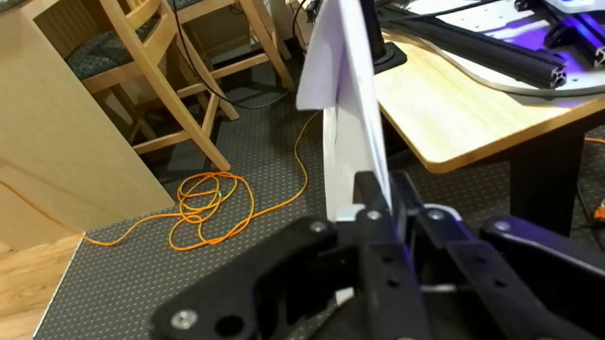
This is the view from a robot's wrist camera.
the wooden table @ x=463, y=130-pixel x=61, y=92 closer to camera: the wooden table @ x=463, y=130
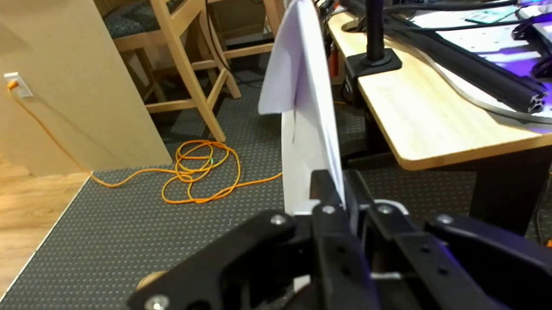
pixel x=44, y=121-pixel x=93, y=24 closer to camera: pixel x=93, y=24
